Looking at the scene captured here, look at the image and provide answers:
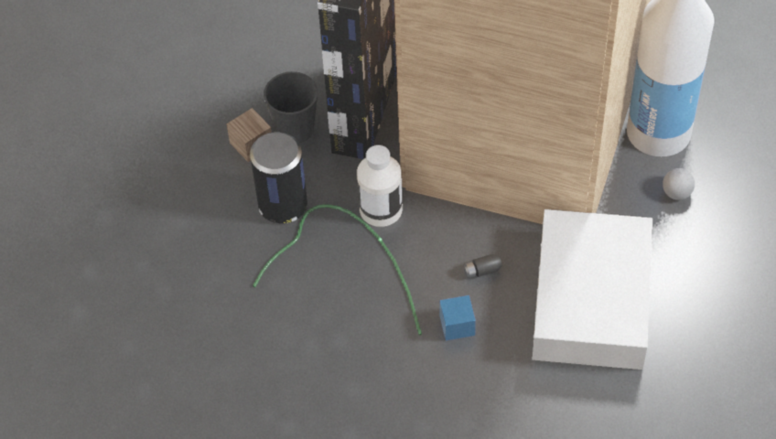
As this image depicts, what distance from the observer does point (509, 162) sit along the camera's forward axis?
2156 mm

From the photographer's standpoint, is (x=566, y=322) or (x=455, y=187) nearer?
(x=566, y=322)

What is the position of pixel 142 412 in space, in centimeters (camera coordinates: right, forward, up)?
(-30.4, 210.3, -24.0)

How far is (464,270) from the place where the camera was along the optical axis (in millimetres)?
2197

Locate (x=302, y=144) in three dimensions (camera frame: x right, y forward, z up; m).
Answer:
(-0.117, 2.330, 0.104)

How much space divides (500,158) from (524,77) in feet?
0.573

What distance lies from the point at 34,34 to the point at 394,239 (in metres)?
0.635

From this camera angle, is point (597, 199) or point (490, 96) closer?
point (490, 96)

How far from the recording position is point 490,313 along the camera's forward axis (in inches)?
85.45

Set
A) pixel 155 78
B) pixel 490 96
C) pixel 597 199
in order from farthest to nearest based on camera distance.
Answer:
1. pixel 155 78
2. pixel 597 199
3. pixel 490 96

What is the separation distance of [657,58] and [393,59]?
39.0 centimetres

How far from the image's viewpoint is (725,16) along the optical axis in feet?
8.000

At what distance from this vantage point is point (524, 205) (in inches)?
87.50

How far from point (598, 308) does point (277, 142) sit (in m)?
0.460

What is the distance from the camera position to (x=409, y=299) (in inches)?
85.86

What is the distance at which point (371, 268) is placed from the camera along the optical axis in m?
2.213

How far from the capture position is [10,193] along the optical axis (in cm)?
229.7
